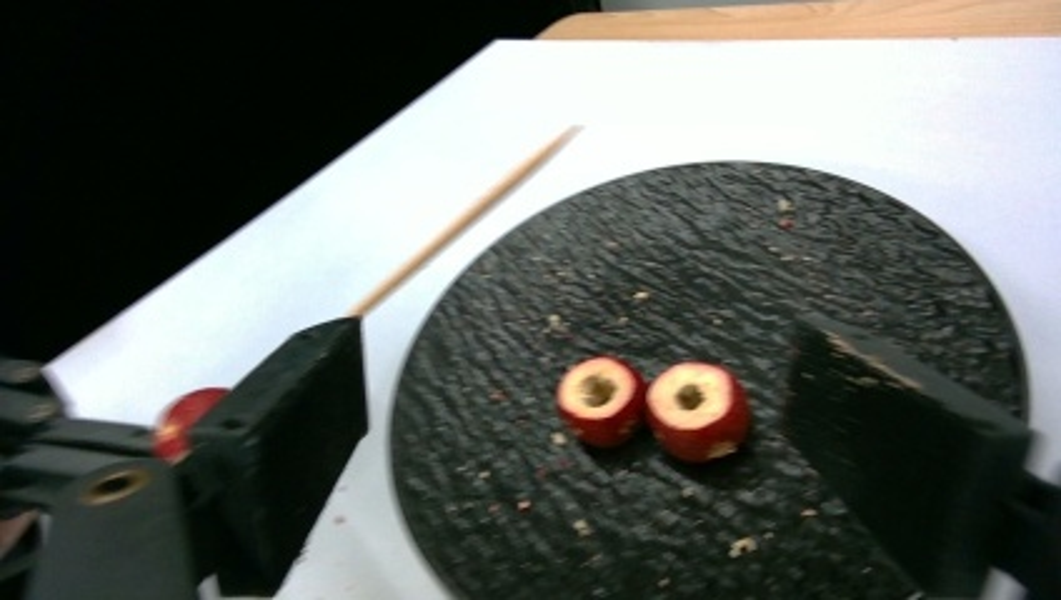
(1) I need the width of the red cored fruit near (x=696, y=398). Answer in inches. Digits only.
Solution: 1.2
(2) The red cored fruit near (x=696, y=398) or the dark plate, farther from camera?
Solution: dark plate
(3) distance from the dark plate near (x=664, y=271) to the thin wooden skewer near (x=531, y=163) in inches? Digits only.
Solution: 6.6
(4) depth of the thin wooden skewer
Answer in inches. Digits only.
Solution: 14.5
